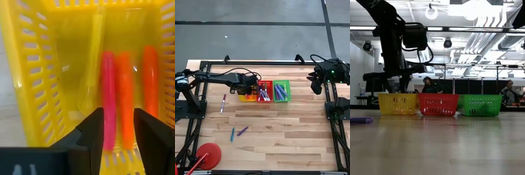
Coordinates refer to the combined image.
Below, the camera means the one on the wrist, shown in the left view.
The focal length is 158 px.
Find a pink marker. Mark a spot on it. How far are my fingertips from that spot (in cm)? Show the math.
Where the fingertips would meet: pixel (121, 116), depth ≈ 11.0 cm
Pink marker: pixel (107, 97), depth ≈ 12.7 cm
Ahead = object depth − fingertip depth = 12.7 − 11.0 = 1.7 cm
Right of the fingertips ≈ -1.0 cm
Down from the fingertips ≈ -1.2 cm
Total distance = √(ahead² + right² + down²) = √(1.7² + (-1.0)² + (-1.2)²) = 2.3 cm
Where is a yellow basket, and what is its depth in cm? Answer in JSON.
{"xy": [23, 83], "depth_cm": 7.6}
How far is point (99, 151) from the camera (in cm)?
8.4
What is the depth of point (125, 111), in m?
0.133
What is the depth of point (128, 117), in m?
0.135
